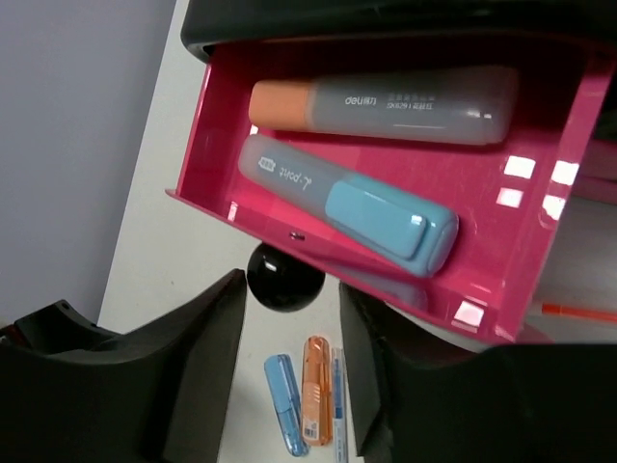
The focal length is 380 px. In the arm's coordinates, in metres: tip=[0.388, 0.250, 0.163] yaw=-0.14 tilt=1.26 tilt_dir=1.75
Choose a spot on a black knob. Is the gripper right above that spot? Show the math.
Black knob: at (283, 284)
Going straight down, the gripper lands at: (292, 279)
Gap right in the picture ≈ 0.006 m, after correcting for the viewing angle (in raw pixels, the point is left of the landing spot)
Gap up in the picture ≈ -0.003 m
Picture right, in the arm's axes = (cos(yaw), sin(yaw)) = (cos(-0.14), sin(-0.14)) = (0.990, -0.140)
Picture up, in the arm's axes = (-sin(yaw), cos(yaw)) = (0.140, 0.990)
Move = gap right * picture right + gap up * picture up = 0.006 * (0.990, -0.140) + (-0.003) * (0.140, 0.990) = (0.006, -0.004) m
Target = tip + move = (0.388, 0.250) + (0.006, -0.004) = (0.394, 0.246) m
Distance to move = sqrt(0.006^2 + (-0.004)^2) = 0.007 m
Lined up (within 0.02 m)? 0.007 < 0.02, so yes
